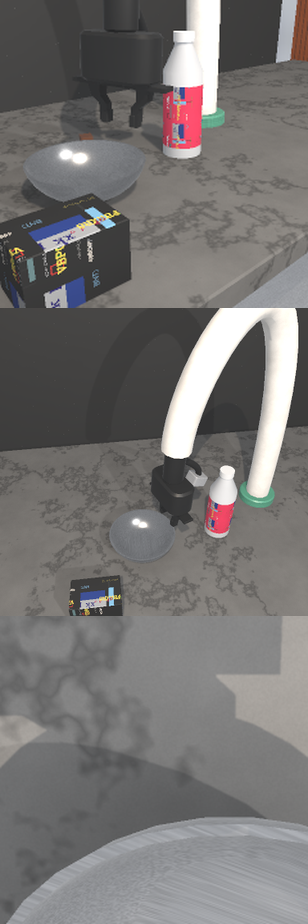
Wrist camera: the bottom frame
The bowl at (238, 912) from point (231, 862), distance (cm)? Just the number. 2
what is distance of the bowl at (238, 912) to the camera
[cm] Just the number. 16
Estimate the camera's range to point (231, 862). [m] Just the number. 0.15
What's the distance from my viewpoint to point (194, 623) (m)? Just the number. 0.13
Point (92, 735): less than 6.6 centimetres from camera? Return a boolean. False
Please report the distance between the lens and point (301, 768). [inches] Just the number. 6
